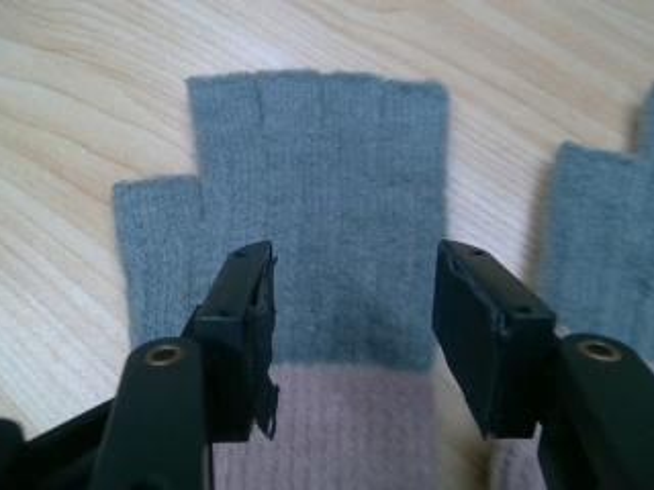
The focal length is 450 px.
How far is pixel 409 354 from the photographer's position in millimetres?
138

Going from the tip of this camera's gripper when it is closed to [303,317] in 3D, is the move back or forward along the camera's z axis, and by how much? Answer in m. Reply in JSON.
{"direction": "forward", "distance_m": 0.029}

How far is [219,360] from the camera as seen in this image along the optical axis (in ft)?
0.230

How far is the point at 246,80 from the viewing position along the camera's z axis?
0.553ft

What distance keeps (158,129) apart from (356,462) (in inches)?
5.21

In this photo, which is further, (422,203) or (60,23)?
(60,23)

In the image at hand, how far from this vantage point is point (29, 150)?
0.161 metres

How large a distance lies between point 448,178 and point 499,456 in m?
0.089

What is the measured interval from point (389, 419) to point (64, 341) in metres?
0.105

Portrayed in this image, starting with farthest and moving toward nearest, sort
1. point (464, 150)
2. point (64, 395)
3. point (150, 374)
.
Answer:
point (464, 150) > point (64, 395) > point (150, 374)

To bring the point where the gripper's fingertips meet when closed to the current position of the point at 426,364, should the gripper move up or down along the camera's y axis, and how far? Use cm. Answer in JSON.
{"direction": "down", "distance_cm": 3.0}

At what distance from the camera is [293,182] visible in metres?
0.156

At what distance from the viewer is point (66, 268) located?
147 millimetres

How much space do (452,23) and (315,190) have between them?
3.56 inches

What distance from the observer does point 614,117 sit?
0.163 metres

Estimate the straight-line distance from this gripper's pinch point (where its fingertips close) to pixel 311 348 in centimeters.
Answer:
3.8

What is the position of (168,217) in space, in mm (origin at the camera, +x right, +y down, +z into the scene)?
(-55, -10, 152)

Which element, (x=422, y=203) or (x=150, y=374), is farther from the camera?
(x=422, y=203)

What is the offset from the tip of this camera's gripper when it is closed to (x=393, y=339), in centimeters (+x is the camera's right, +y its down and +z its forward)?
(1.4, 2.3, 2.7)

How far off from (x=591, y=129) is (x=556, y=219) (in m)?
0.044

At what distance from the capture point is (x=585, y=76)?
0.168 m

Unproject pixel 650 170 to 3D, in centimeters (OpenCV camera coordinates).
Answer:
(10.7, -2.5, 14.8)

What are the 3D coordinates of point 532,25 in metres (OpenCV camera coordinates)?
(0.081, -0.087, 0.176)

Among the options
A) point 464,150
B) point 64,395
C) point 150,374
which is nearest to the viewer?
point 150,374

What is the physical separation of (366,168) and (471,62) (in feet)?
0.201

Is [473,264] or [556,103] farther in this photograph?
[556,103]

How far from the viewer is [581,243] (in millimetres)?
141
